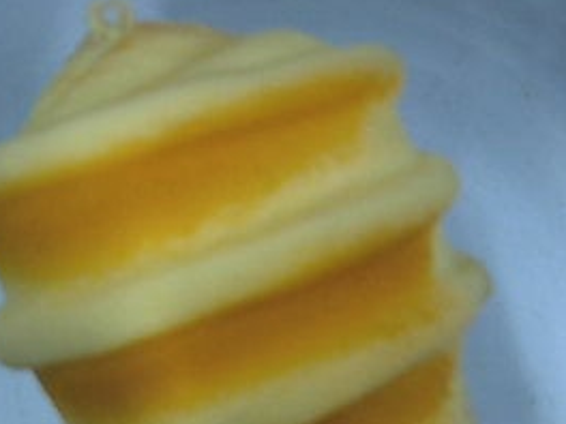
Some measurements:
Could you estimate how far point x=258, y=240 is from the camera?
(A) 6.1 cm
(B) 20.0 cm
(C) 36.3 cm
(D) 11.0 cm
(D)
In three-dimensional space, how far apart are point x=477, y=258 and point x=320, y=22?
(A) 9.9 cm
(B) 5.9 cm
(B)
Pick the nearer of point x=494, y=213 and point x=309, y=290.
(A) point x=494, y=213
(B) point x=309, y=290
(B)
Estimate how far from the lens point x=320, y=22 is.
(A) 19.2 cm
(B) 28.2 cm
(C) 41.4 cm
(A)
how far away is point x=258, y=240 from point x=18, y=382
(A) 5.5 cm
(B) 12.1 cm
(B)
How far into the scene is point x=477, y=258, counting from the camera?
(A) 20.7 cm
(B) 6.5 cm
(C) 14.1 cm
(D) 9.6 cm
(A)
